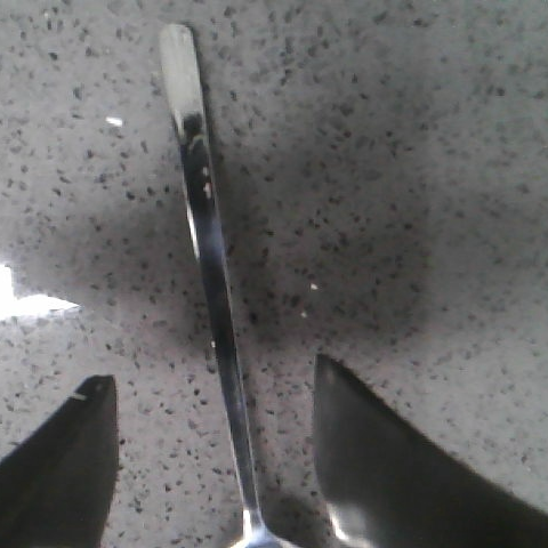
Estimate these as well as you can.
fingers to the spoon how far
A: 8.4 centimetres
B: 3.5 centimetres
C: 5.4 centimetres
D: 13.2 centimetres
A
